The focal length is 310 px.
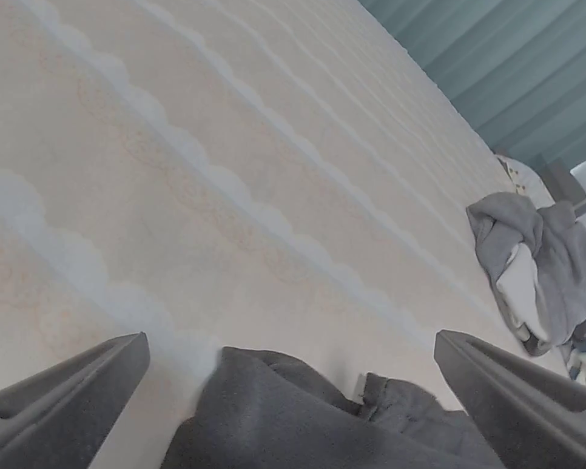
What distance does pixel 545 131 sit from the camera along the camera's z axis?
122.9cm

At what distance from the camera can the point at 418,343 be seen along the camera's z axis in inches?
7.79

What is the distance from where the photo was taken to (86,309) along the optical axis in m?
0.091

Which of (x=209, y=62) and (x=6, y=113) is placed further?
(x=209, y=62)

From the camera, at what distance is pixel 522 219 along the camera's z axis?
0.376 meters

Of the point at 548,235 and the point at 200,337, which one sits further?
the point at 548,235

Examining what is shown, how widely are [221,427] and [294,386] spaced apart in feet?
0.098

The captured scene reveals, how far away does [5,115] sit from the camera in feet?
0.291

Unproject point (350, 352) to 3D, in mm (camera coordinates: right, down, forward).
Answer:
(29, 60, 157)

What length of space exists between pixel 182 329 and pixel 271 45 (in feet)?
0.820

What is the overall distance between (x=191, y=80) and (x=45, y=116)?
8.8 cm

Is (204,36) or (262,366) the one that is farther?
(204,36)

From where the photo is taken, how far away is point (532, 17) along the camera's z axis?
3.043ft

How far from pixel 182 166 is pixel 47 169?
0.059 m

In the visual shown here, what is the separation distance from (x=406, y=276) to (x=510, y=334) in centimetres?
22.0

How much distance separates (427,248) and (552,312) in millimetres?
193

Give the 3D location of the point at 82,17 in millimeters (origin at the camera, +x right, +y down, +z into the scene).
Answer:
(-118, -115, 127)

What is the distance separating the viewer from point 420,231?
276 millimetres

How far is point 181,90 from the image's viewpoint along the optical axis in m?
0.157

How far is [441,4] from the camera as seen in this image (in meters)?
1.037

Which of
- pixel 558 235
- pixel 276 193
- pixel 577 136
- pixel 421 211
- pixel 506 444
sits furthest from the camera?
pixel 577 136

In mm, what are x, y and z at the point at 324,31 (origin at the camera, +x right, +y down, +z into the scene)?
(47, -288, 391)

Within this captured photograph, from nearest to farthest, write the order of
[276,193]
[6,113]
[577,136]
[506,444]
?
1. [506,444]
2. [6,113]
3. [276,193]
4. [577,136]
